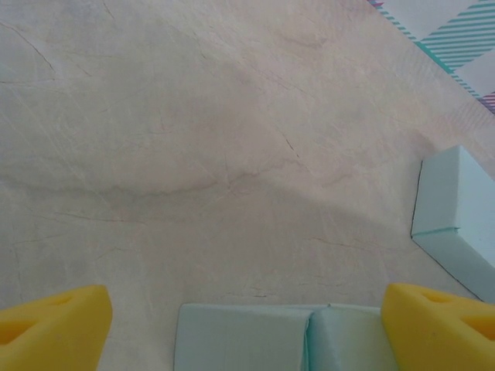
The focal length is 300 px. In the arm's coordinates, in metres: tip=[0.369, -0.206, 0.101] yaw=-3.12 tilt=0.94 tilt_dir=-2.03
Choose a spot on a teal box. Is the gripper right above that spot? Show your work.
Teal box: at (454, 212)
Where the gripper would land: (159, 299)
Gap right in the image ≈ 0.238 m
Gap up in the image ≈ 0.067 m
Image right, in the arm's axes = (cos(yaw), sin(yaw)) = (cos(-3.12), sin(-3.12)) = (-1.000, -0.022)
Image up, in the arm's axes = (-sin(yaw), cos(yaw)) = (0.022, -1.000)
Move = gap right × image right + gap up × image up = 0.238 × (-1.000, -0.022) + 0.067 × (0.022, -1.000) = (-0.237, -0.072) m
Target = tip + move = (0.369, -0.206) + (-0.237, -0.072) = (0.132, -0.278) m
Distance to move = √((-0.237)² + (-0.072)²) = 0.248 m
Lined up (within 0.02 m)? 0.248 ≥ 0.02, so no
